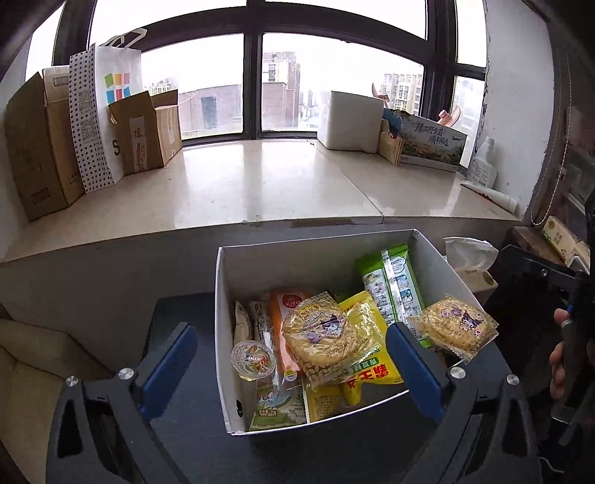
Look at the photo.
Query: Camera-to-pixel <308, 208> range?
Result: 328 millimeters
Query: Depth-wise, how much farther is pixel <402, 117> than pixel <282, 306>?
Result: 205 millimeters
Query: How far away from the viewer does pixel <152, 138> sit?
Result: 433 millimeters
Query: Give the depth of pixel <332, 250> relative to the camera.
Result: 304 millimeters
